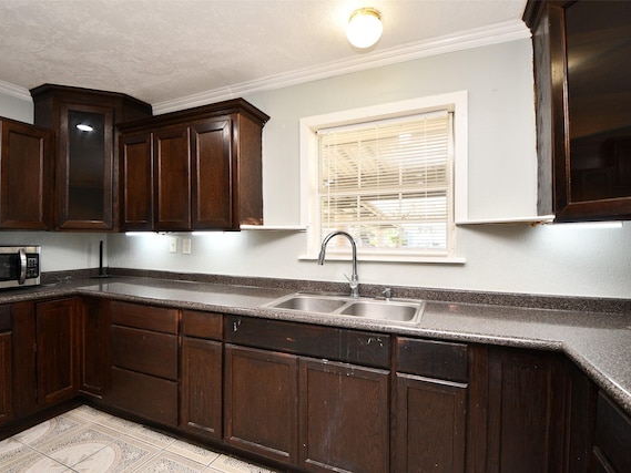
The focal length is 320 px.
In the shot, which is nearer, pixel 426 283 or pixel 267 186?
pixel 426 283

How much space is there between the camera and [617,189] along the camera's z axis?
3.83 ft

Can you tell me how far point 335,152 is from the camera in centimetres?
234

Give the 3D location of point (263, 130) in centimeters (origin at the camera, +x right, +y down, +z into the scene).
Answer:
(-41, -83, 246)

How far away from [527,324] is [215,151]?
2096 millimetres

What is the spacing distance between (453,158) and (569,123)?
0.69 meters

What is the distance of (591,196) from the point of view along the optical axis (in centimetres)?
127

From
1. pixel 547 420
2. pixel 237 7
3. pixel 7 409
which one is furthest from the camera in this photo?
pixel 7 409

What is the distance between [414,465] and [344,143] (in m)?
1.93

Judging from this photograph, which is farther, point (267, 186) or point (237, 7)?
point (267, 186)

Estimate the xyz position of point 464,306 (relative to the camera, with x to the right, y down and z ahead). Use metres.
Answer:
(0.85, 0.40, 1.83)

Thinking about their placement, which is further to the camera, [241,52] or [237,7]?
[241,52]

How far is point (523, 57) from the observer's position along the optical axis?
1808 millimetres

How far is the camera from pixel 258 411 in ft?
5.70

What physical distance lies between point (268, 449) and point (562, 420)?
4.50 ft

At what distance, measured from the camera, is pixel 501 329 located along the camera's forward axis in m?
1.37

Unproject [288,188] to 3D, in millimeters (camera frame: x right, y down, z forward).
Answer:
(-202, -360, 2382)

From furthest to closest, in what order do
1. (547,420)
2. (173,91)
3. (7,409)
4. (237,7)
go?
(173,91) > (7,409) > (237,7) > (547,420)

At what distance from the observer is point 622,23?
113 cm

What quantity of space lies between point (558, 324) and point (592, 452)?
53 cm

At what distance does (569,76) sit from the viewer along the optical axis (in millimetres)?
1328

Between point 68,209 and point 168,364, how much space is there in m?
1.57

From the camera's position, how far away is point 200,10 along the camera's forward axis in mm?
1686
